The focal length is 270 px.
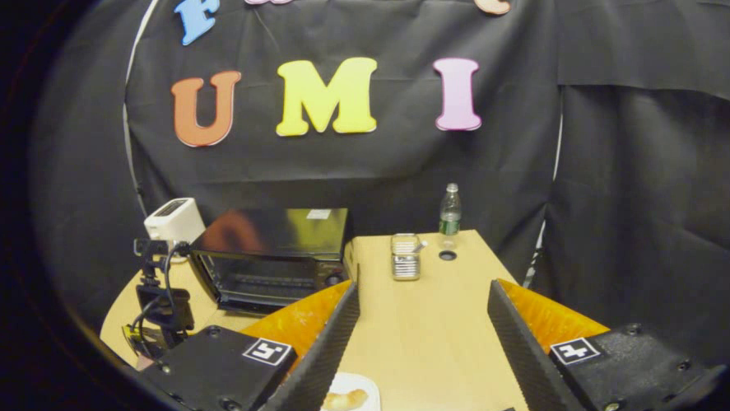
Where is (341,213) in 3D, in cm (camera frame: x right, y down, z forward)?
(-5.5, 2.3, 62.9)

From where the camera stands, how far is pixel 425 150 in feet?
2.986

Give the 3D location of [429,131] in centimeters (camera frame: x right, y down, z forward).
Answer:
(22.3, -29.9, 88.9)

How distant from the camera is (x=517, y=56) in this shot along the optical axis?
78.3cm

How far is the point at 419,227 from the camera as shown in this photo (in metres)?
1.002

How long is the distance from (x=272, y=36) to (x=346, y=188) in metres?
0.720

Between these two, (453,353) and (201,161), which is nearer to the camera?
(453,353)

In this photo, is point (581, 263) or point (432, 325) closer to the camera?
point (432, 325)

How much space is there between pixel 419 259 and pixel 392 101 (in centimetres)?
60.3

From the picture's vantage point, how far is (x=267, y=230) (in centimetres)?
52.8

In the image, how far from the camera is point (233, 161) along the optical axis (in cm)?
90.5

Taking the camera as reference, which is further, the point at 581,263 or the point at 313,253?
the point at 581,263

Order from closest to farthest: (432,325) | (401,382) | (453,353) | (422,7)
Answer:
1. (401,382)
2. (453,353)
3. (432,325)
4. (422,7)

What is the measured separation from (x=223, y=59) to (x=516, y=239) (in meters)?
1.500

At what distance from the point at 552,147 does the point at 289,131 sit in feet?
3.512

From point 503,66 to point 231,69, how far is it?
1.056 m

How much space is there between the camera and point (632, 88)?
43.5 cm

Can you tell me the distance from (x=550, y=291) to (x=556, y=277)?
3.73 inches

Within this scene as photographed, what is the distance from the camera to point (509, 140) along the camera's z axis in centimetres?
90.5

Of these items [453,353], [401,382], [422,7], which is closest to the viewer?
[401,382]

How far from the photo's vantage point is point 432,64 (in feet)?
2.662

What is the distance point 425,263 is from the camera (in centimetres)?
67.5

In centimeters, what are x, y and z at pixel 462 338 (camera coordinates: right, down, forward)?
(16.6, 28.9, 41.6)
